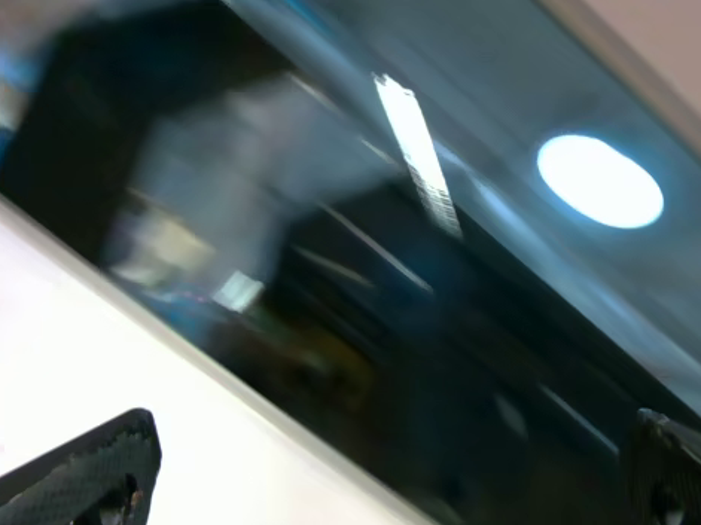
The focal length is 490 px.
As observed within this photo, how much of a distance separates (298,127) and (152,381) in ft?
8.676

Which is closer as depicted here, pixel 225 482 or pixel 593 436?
pixel 225 482

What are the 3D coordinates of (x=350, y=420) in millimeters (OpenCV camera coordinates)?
(4, 847, 2595)

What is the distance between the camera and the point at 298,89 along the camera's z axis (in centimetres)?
315.5

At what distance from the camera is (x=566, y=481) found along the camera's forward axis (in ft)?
9.010

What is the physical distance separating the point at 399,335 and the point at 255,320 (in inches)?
32.22

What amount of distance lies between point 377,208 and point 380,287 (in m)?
0.506

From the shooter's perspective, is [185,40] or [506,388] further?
[185,40]

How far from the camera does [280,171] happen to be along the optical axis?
9.720 ft

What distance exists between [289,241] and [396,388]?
1039 millimetres

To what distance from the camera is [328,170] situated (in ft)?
9.935

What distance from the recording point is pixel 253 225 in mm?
2826

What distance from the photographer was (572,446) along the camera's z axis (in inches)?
111.18

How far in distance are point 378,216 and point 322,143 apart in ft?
1.921

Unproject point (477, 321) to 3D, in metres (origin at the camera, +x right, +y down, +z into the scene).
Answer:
(0.786, 0.369, 2.942)

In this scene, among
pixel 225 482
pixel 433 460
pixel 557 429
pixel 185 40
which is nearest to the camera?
pixel 225 482

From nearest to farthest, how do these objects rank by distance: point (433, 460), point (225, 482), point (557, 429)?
point (225, 482) → point (433, 460) → point (557, 429)

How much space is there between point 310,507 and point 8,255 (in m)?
0.493

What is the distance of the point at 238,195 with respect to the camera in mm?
2864

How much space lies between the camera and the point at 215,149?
2.918 metres

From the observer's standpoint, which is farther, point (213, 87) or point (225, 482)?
point (213, 87)

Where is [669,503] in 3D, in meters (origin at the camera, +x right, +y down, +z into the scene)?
(0.054, 0.041, 0.076)

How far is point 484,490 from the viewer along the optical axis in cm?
262.1
